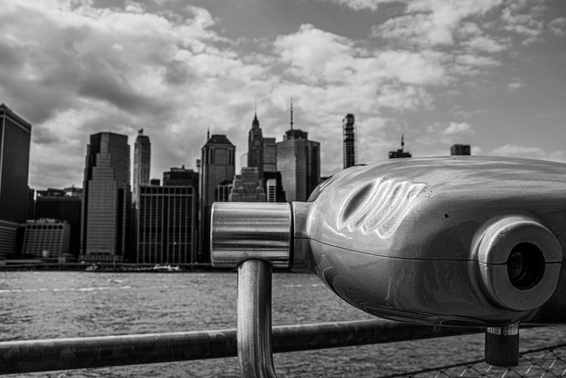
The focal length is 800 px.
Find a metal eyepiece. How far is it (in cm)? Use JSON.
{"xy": [519, 262], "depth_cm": 56.7}
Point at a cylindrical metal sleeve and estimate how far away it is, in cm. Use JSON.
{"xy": [250, 233], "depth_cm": 67.6}
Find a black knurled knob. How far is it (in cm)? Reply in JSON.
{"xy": [502, 350], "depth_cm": 68.5}
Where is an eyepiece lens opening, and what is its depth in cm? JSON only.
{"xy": [525, 265], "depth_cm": 56.7}
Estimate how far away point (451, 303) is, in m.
0.577
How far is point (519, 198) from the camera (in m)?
0.580
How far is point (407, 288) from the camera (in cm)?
58.1
